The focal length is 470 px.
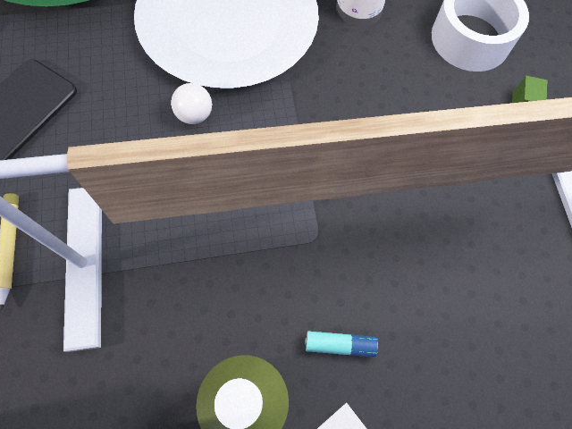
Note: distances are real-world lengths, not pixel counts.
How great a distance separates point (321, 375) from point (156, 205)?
8.79 inches

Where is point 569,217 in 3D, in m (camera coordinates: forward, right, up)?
(0.490, 0.300, -0.003)

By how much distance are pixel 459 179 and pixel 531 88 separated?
241 mm

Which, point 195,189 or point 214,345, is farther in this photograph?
point 214,345

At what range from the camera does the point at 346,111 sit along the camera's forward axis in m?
0.54

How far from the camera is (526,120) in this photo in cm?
29.3

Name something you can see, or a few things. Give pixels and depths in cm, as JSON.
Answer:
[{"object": "bottle", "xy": [242, 396], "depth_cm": 30.1}, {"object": "marker", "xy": [5, 254], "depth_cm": 45.7}, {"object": "battery", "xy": [341, 344], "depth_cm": 42.7}]

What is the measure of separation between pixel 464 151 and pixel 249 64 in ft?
1.02

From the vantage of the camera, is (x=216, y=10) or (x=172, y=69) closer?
(x=172, y=69)

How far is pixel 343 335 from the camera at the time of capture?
17.06 inches

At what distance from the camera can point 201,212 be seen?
0.35 meters

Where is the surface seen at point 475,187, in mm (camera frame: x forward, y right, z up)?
(507, 206, 30)

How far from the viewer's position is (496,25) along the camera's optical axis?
0.58m

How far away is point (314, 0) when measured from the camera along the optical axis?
0.57 m

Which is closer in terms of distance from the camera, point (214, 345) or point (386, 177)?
point (386, 177)

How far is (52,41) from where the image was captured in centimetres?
56.4

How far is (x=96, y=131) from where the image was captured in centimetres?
52.1

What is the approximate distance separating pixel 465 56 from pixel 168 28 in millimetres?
351
